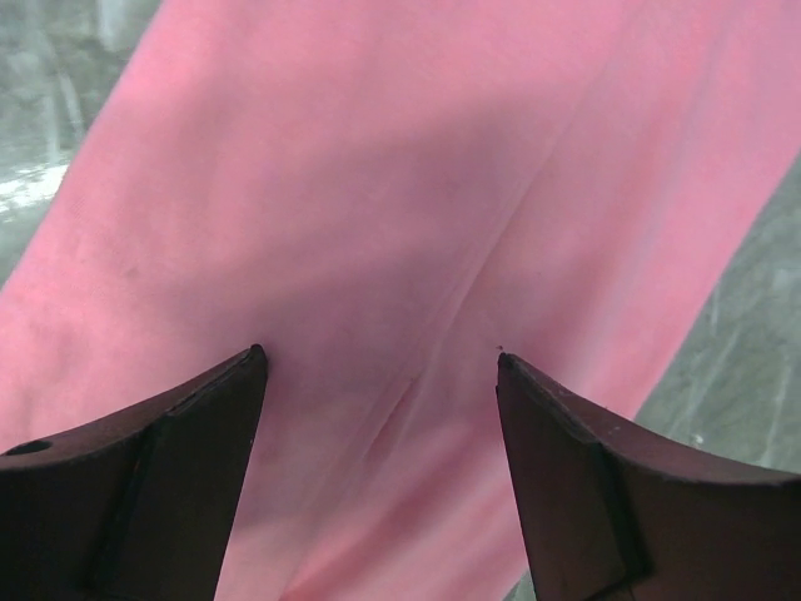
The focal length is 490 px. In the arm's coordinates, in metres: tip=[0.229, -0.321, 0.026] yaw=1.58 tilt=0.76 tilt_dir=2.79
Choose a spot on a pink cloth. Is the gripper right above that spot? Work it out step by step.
Pink cloth: at (388, 190)
Spot straight below the gripper: (365, 347)
Error right in the image ≈ 0.007 m
Error up in the image ≈ 0.052 m
Image right, in the arm's axes = (cos(yaw), sin(yaw)) = (cos(1.58), sin(1.58)) = (-0.009, 1.000)
Image up, in the arm's axes = (-sin(yaw), cos(yaw)) = (-1.000, -0.009)
Move = error right · image right + error up · image up = 0.007 · (-0.009, 1.000) + 0.052 · (-1.000, -0.009) = (-0.052, 0.007) m
Target = tip + move = (0.229, -0.321) + (-0.052, 0.007) = (0.177, -0.314) m
Length of the move = √((-0.052)² + 0.007²) = 0.052 m
Lined up (within 0.02 m)? 0.052 ≥ 0.02, so no
